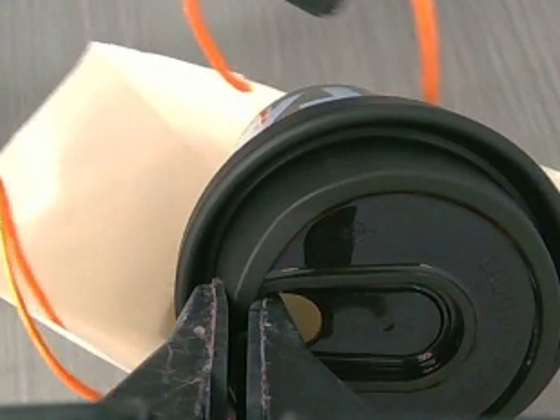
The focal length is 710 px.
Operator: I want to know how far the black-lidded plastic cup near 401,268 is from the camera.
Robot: About 0.140m from the camera.
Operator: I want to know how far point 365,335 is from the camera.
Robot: About 0.147m from the camera.
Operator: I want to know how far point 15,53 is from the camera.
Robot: About 0.666m from the camera.
